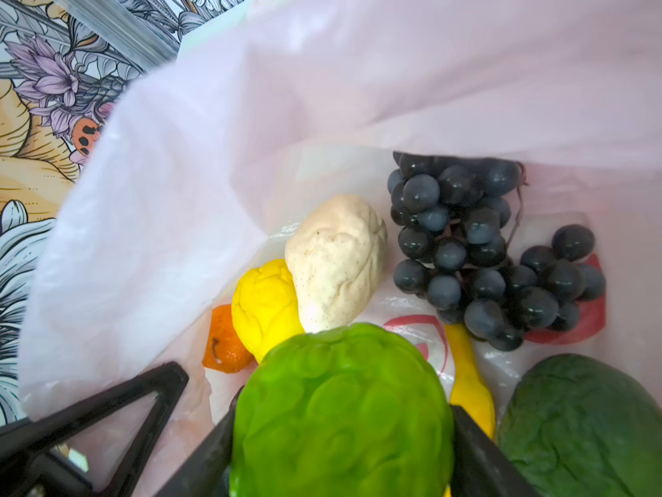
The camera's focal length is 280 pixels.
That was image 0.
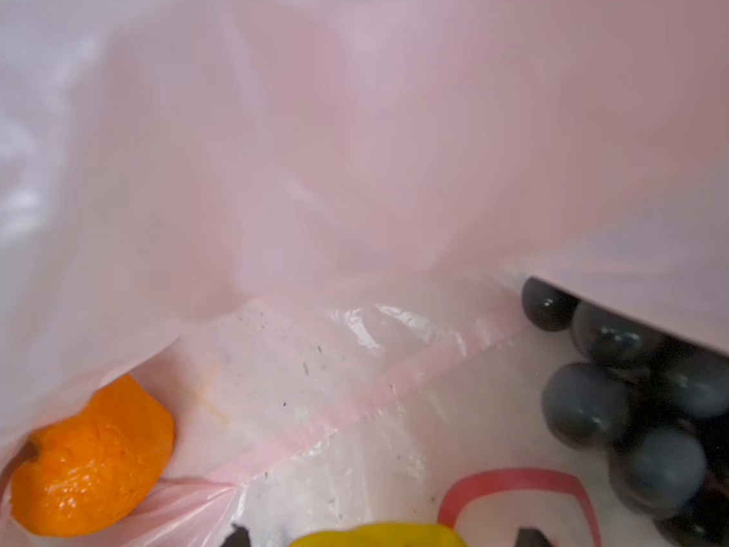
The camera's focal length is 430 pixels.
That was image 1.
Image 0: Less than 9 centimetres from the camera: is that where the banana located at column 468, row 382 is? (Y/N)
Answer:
N
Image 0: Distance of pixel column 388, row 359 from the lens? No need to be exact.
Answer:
I'd say 8 centimetres.
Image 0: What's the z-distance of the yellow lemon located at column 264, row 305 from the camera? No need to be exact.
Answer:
Estimated at 19 centimetres.
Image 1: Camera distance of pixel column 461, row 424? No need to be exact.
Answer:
Roughly 14 centimetres from the viewpoint.
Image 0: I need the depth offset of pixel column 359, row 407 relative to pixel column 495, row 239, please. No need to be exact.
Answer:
Roughly -7 centimetres.
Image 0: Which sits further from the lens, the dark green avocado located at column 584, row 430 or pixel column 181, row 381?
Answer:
The farther one is pixel column 181, row 381.
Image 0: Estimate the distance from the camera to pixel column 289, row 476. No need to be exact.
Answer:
Estimated at 6 centimetres.
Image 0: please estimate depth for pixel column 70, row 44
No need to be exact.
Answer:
I'd estimate 43 centimetres.
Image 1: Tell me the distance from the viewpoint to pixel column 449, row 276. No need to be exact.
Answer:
Roughly 15 centimetres from the viewpoint.
